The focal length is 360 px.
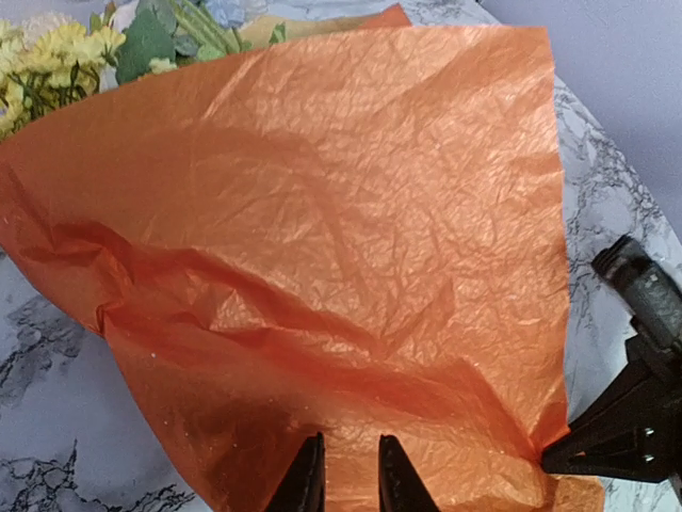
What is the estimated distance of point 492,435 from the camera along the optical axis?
15.7cm

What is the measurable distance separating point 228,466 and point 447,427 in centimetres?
9.7

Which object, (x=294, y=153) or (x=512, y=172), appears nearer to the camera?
(x=294, y=153)

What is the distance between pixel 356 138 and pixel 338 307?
0.066 m

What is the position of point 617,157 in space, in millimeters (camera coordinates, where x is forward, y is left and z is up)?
(354, -341, 134)

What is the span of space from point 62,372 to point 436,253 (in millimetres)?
179

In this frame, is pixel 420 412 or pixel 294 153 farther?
pixel 420 412

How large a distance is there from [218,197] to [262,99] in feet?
0.131

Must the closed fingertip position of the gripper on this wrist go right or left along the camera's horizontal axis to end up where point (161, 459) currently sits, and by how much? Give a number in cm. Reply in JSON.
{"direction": "left", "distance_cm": 8.1}

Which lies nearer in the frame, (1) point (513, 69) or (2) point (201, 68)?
(2) point (201, 68)

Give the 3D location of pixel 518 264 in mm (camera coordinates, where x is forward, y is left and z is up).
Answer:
(159, -82, 0)

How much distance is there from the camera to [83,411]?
0.121m

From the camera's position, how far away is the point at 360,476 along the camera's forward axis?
13.3cm

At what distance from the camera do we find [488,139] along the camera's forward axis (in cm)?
14.4

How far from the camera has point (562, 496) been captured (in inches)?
6.07

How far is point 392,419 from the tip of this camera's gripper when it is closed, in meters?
0.056

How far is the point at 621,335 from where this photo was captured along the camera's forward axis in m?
0.233

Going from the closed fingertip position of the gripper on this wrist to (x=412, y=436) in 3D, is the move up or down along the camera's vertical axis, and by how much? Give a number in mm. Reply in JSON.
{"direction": "down", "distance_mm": 22}

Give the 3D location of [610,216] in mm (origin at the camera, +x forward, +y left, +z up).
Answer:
(291, -261, 47)

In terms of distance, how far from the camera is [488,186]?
149 millimetres

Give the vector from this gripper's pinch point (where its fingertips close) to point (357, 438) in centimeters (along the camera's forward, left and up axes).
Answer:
(4.4, -0.3, -1.9)

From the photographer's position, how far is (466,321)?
0.526ft

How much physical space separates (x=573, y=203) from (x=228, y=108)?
0.953 feet

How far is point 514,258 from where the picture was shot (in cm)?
15.8
